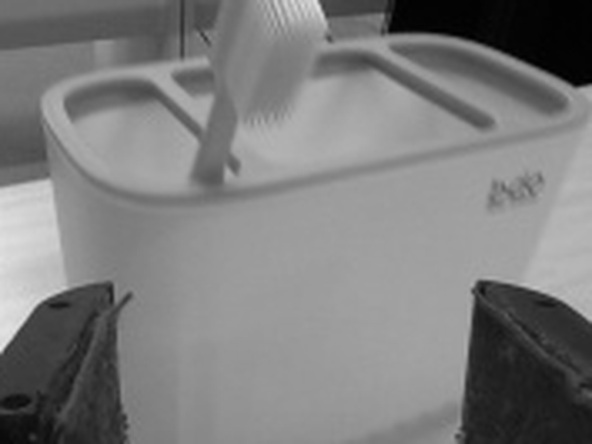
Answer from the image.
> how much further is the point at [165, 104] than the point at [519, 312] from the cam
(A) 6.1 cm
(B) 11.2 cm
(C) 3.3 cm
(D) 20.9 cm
(B)
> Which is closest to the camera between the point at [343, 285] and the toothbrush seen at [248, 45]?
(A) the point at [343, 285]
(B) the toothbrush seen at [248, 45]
(B)
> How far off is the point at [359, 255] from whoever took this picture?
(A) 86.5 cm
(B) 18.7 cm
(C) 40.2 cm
(B)
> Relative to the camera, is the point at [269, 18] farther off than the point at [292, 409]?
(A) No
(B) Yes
(A)
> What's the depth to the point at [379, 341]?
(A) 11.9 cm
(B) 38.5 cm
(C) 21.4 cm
(C)
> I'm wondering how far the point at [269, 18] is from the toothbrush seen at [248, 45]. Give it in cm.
0.7 cm
